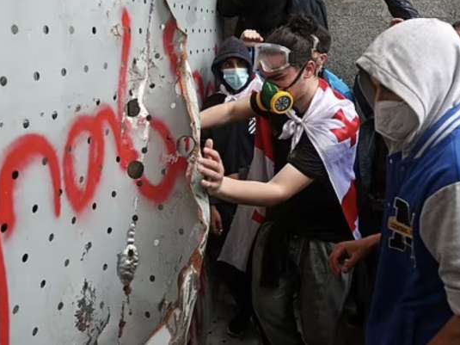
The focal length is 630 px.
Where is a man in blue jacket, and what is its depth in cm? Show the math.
Location: (436, 200)
Endpoints: (415, 19), (451, 341)
Apparent size = sqrt((451 - 415)^2 + (341 - 19)^2) = 324 px
Physical size: about 75.1 cm
Depth = focal length * physical size / apparent size = 630 * 75.1 / 324 = 146.0 cm
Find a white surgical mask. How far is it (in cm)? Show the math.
Location: (395, 121)
Endpoints: (383, 101), (404, 140)
Apparent size = sqrt((404 - 383)^2 + (140 - 101)^2) = 44 px
Physical size: about 10.7 cm
Depth = focal length * physical size / apparent size = 630 * 10.7 / 44 = 153.2 cm
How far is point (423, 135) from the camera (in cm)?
149.6
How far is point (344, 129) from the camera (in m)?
2.05
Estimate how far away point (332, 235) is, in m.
2.18
